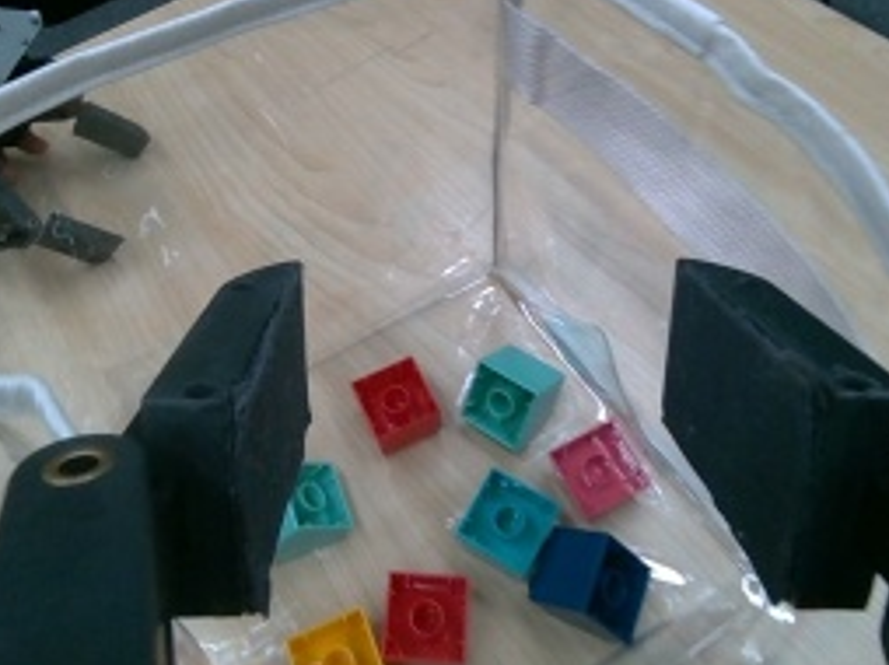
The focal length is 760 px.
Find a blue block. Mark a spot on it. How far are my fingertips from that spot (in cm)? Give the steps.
Where the fingertips would meet: pixel (482, 307), depth ~ 11.2 cm
Blue block: pixel (589, 575), depth ~ 28.3 cm
Forward = object depth - fingertip depth = 28.3 - 11.2 = 17.1 cm
Right of the fingertips ~ 5.4 cm
Down from the fingertips ~ 11.0 cm
Distance = sqrt(forward**2 + right**2 + down**2) = sqrt(17.1**2 + 5.4**2 + 11.0**2) = 21.0 cm
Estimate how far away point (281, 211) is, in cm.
43.7
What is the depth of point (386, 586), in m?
0.315
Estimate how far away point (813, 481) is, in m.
0.072
